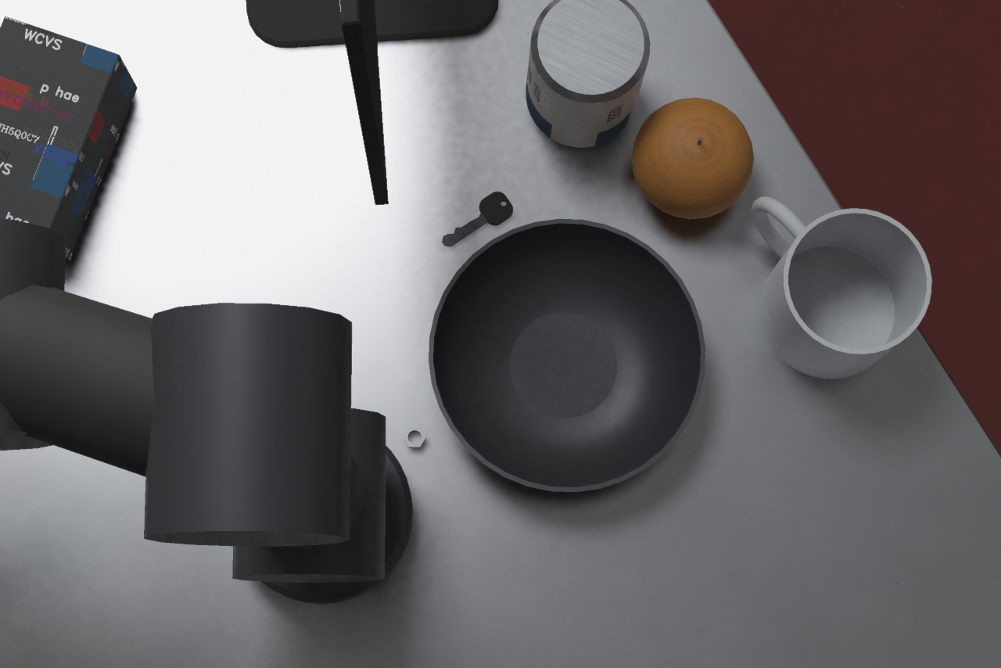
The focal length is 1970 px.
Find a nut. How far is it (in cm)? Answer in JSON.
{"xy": [410, 431], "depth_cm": 127.5}
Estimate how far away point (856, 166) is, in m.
2.123
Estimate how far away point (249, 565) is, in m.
1.125
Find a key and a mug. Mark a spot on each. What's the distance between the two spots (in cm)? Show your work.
Key: at (486, 215), depth ≈ 130.6 cm
Mug: at (841, 288), depth ≈ 130.0 cm
Gap in the image plane ≈ 23.8 cm
Depth gap = 130.6 - 130.0 = 0.6 cm
Total distance = √(gap in the image plane² + depth gap²) = √(23.8² + 0.6²) = 23.8 cm
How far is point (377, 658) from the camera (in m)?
1.256
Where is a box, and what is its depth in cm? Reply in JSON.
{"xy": [56, 125], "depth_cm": 124.0}
